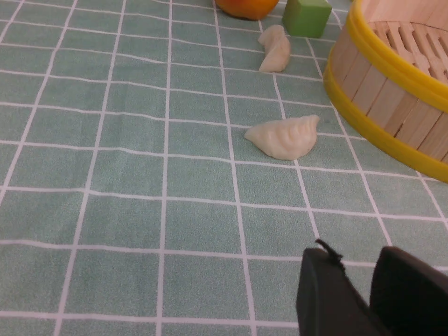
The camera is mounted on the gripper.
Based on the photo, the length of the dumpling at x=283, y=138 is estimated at 4.8 centimetres.
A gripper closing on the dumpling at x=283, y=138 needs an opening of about 3.1 centimetres.
